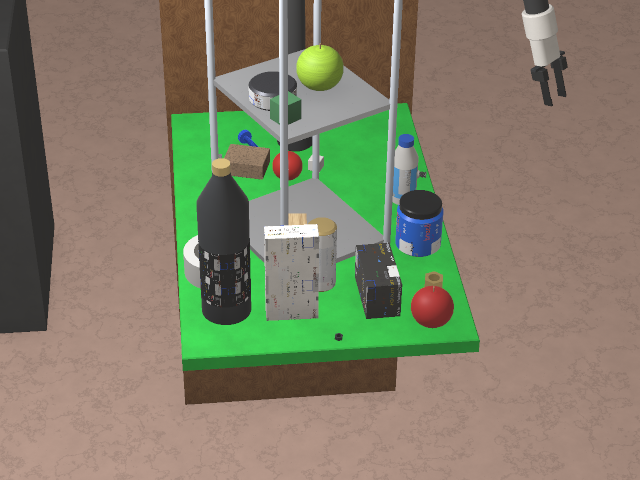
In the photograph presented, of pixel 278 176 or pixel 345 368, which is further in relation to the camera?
pixel 345 368

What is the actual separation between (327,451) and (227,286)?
3.616 ft

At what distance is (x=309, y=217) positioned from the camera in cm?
268.9

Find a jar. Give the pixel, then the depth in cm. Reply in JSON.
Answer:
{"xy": [419, 223], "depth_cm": 255.7}

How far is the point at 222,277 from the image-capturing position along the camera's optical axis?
2.383 meters

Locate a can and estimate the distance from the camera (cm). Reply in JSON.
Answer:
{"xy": [267, 88], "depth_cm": 242.5}

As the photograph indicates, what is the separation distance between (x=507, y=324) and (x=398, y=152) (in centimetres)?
122.0

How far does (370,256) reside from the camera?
248.9 cm

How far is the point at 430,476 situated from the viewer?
10.925 ft

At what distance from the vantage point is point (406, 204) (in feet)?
8.434

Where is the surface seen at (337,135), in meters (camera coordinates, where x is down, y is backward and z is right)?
(-0.221, -2.945, 0.037)

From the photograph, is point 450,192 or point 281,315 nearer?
point 281,315

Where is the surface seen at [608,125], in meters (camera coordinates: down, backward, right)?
(-0.378, -4.602, 0.952)

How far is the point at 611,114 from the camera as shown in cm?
465.8

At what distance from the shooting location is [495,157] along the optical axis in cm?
444.1

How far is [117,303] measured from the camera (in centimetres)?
383.7

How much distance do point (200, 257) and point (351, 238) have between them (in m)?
0.363

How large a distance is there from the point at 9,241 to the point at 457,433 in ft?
4.033

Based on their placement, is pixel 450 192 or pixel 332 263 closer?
pixel 332 263
